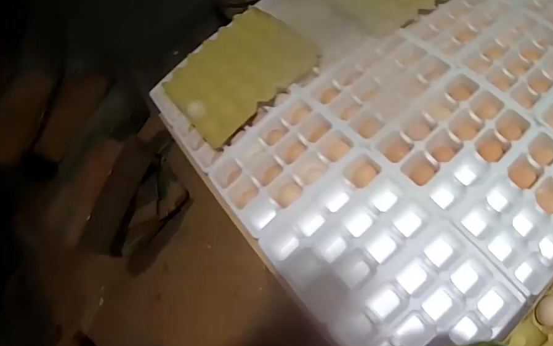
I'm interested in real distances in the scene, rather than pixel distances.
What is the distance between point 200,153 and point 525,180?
0.609 metres

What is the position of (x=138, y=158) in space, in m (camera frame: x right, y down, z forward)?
(-0.540, -0.067, 1.416)

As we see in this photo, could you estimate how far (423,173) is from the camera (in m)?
0.573

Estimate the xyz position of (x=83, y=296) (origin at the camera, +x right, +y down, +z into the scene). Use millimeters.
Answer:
(-1131, 660, 1886)

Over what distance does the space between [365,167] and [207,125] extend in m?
0.325

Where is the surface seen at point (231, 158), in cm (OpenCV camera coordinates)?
(-8.7, -2.9, 72.5)

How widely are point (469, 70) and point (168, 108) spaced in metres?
0.665

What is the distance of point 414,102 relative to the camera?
634 mm

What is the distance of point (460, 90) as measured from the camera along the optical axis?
640mm

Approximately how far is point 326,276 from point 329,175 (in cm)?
17.3

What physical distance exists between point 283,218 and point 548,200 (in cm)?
43.7

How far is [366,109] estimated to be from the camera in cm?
66.7

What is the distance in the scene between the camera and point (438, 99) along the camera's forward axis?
2.047ft

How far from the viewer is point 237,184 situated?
701mm

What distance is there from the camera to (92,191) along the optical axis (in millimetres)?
1274

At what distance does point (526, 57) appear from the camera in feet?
1.914

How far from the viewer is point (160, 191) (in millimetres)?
1637

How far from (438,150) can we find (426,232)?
0.484ft
